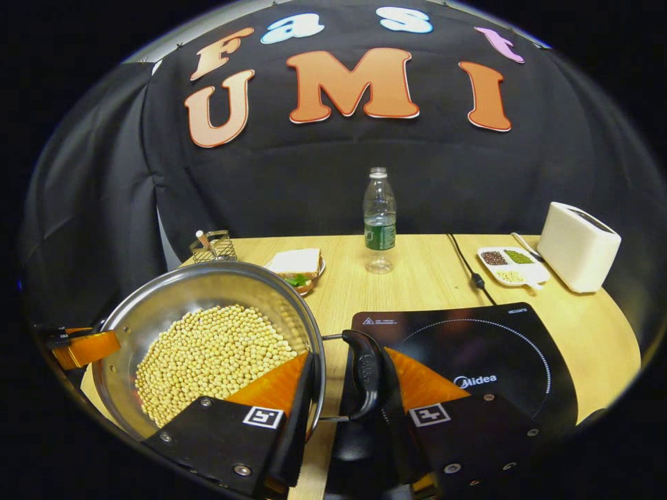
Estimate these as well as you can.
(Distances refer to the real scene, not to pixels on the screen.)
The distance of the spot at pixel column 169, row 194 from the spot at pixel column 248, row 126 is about 18.4 inches.
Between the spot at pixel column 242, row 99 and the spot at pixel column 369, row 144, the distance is 17.1 inches.
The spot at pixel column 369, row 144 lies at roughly 21.8 inches from the camera.
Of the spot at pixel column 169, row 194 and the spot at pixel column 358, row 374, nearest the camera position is the spot at pixel column 358, row 374.
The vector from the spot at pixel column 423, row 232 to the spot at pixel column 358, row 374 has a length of 25.0 inches.
